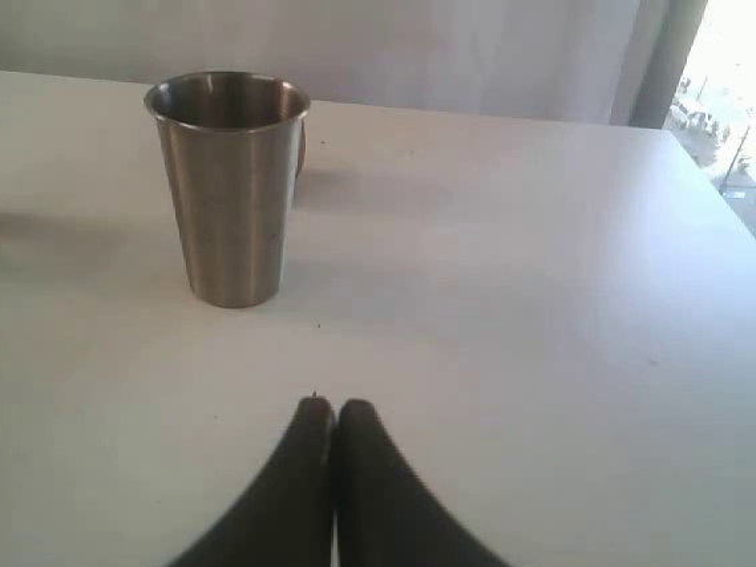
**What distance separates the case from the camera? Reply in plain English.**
I don't see the case anywhere in the frame.

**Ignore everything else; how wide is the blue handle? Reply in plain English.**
There isn't a blue handle in this view.

